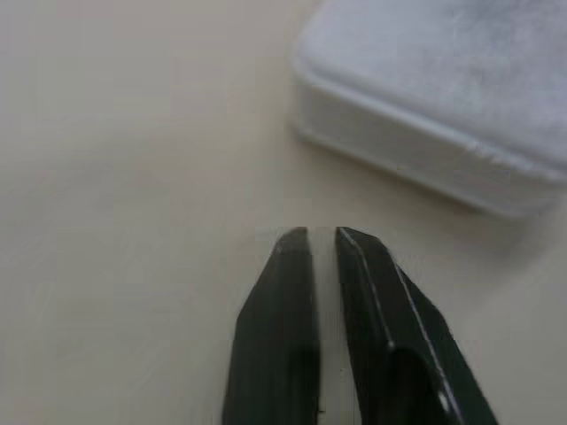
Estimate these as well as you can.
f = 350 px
Verify: pixel <333, 258> has smaller depth from the camera than pixel <401, 291>. Yes or no?
Answer:
No
Ranking pixel <436, 331> and pixel <295, 235> by distance from the camera, which comes out farther?
Answer:
Pixel <295, 235>
Find the depth of pixel <406, 102>. [cm] No need to be exact. Don't use digits.
Answer:
Nine centimetres
